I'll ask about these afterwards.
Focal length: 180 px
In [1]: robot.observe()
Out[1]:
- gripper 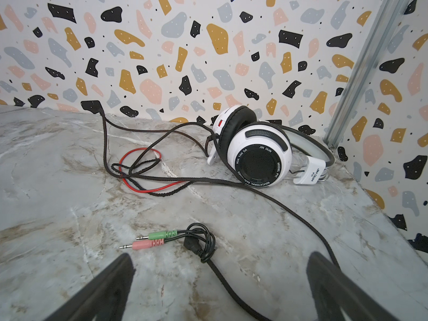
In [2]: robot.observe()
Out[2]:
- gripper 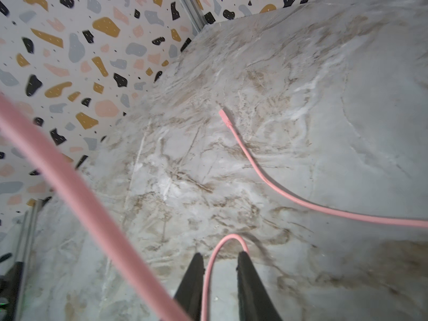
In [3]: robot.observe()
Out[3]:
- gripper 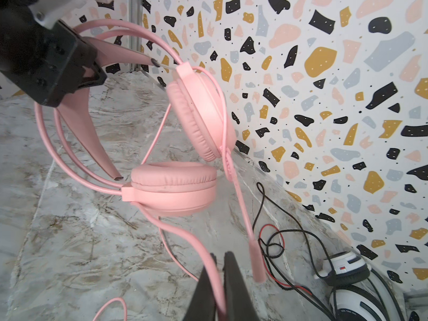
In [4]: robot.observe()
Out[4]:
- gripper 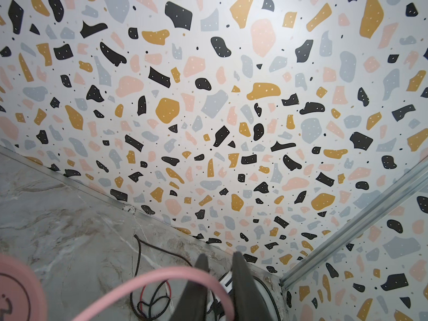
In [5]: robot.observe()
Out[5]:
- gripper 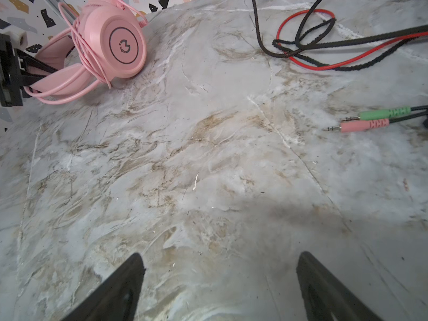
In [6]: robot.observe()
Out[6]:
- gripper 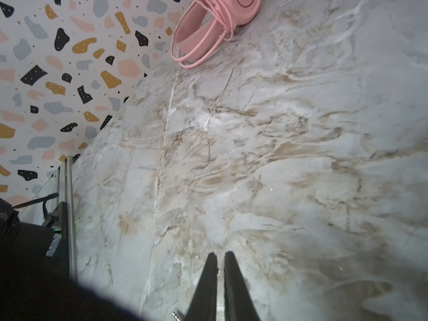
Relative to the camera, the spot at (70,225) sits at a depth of 35.8 cm.
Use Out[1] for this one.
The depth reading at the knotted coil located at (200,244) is 21.6 cm.
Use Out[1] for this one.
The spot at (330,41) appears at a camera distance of 38.9 cm.
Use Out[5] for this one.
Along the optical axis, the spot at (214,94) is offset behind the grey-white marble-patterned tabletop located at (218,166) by 5.4 cm.
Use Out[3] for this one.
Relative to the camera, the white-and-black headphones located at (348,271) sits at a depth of 38.8 cm.
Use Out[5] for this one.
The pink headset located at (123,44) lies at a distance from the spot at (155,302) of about 35.3 cm.
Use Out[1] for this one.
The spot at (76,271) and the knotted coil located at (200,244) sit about 12.6 cm from each other.
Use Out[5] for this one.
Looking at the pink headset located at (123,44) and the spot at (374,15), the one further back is the pink headset located at (123,44).
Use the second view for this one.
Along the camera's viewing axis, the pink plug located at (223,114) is 27.0 cm out.
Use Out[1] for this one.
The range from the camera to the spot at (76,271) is 19.0 cm.
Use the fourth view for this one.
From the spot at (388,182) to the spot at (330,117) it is 25.3 cm.
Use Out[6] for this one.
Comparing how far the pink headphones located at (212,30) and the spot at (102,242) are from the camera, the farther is the pink headphones located at (212,30).
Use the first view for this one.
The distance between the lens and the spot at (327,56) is 40.5 cm.
